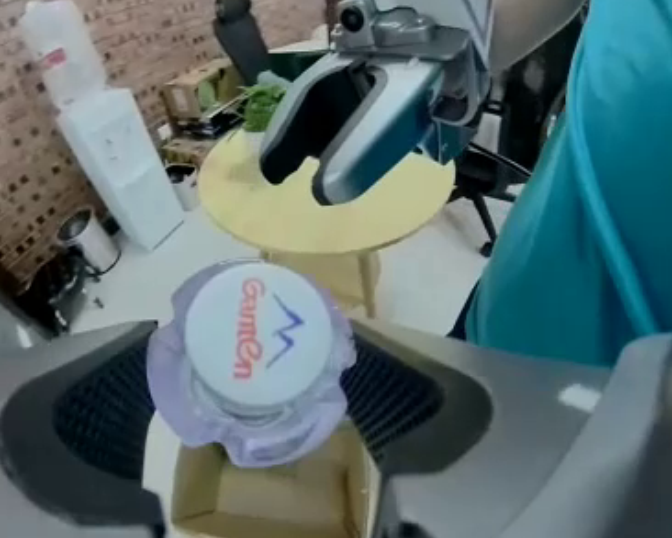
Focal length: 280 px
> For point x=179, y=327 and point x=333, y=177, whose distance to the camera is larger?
point x=333, y=177
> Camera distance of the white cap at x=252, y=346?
~0.068 metres
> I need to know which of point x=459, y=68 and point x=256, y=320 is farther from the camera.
point x=459, y=68
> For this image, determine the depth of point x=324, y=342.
~0.075 metres
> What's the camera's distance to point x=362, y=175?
~0.131 metres
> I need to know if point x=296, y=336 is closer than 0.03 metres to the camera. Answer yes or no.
no
